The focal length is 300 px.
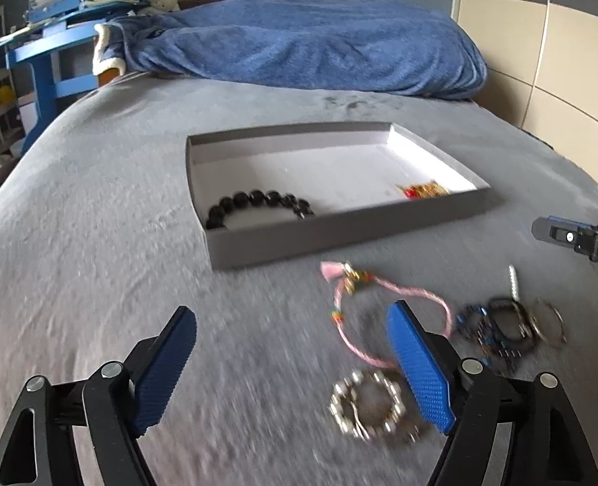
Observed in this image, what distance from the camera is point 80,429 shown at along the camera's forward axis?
0.325 feet

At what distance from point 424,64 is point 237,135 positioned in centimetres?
81.3

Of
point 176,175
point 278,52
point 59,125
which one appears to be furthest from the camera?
point 278,52

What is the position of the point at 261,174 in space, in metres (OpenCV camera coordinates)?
(-0.040, -0.073, 0.310)

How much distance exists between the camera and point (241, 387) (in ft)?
0.457

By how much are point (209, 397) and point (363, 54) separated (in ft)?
3.369

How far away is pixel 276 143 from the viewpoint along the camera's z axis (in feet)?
1.146

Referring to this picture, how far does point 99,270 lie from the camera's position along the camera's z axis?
0.607 ft

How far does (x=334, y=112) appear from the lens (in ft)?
1.727

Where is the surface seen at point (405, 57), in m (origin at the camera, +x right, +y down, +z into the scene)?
(0.361, -0.613, 0.800)

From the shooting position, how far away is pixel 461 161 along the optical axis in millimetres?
422

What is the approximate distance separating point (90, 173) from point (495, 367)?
0.437 m

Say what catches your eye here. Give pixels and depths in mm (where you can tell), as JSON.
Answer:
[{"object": "blue quilt", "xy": [317, 43], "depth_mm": 781}, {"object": "wardrobe", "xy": [580, 34]}, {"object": "pink cord bracelet", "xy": [353, 322]}, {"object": "black bead bracelet", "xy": [255, 200]}, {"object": "grey blanket", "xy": [99, 273], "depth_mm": 183}, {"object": "shallow grey box", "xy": [341, 237], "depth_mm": 221}]

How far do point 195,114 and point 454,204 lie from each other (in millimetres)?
446

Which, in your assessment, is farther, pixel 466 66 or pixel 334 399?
pixel 466 66

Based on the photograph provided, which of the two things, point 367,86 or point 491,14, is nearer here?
point 367,86

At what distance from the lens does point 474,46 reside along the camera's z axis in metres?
0.801

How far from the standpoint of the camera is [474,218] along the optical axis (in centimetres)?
28.3
